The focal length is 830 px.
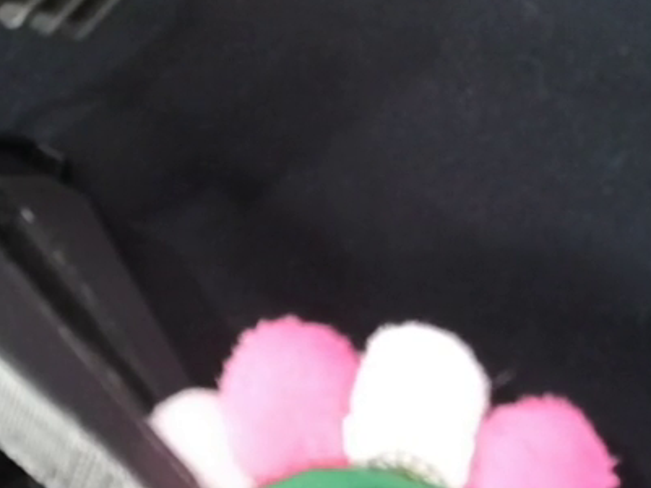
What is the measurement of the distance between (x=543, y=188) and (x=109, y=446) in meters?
0.076

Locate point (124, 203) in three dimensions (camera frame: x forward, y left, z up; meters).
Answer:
(0.163, 0.040, 0.008)

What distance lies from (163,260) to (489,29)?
0.073m

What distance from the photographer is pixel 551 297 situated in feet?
0.404

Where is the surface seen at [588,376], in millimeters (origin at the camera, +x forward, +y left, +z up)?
(119, -39, -20)

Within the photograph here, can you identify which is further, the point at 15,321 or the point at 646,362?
the point at 646,362

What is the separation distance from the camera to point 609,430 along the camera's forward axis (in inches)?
4.57

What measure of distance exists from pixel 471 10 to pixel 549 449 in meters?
0.078

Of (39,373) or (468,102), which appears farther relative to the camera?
(468,102)

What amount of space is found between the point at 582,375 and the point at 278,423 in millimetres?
52

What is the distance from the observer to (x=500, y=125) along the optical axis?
13.1 centimetres

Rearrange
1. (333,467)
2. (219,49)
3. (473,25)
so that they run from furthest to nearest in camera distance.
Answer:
1. (219,49)
2. (473,25)
3. (333,467)

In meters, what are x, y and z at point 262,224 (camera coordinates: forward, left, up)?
(0.147, 0.011, 0.003)

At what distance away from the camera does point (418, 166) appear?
0.136m

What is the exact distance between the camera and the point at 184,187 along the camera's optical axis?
157mm

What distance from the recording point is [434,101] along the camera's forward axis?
13.7 centimetres

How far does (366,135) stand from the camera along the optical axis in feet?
0.464

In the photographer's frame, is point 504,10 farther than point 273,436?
Yes

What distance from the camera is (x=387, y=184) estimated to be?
0.138m

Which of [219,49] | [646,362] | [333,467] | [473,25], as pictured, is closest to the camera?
[333,467]

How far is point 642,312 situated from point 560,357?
14mm

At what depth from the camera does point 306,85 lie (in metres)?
0.148

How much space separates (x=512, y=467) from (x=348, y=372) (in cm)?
2.1
